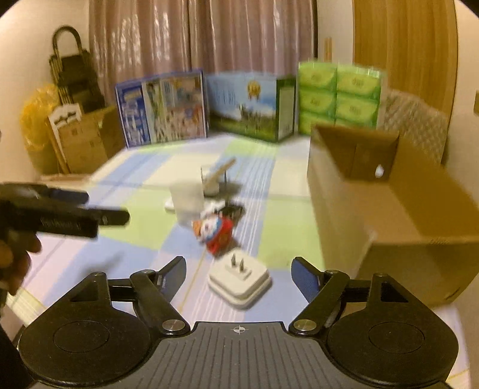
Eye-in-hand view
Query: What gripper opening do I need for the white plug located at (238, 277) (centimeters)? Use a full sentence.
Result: The width across the white plug located at (238, 277) works out to 6.5 centimeters.
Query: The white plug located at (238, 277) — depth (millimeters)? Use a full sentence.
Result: The white plug located at (238, 277) appears at a camera distance of 247 millimeters.
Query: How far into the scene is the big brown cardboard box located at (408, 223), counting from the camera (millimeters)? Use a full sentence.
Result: The depth of the big brown cardboard box located at (408, 223) is 335 millimeters.
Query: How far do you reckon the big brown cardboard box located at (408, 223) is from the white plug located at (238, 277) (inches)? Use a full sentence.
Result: The segment joining the big brown cardboard box located at (408, 223) and the white plug located at (238, 277) has a length of 13.3 inches.
